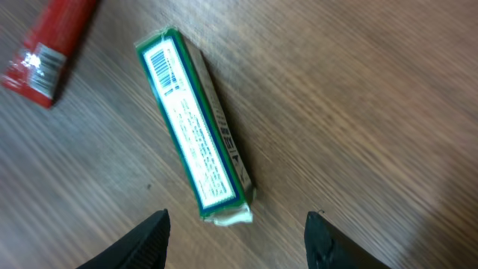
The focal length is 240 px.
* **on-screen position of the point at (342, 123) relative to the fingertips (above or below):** Above
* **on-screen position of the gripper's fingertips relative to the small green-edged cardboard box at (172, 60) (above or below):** Below
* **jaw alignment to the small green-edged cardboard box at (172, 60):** 32 mm left, then 54 mm up
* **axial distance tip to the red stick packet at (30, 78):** 94 mm
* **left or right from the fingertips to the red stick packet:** Left
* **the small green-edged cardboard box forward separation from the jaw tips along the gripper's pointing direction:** 50 mm
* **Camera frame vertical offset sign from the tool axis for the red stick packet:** Up
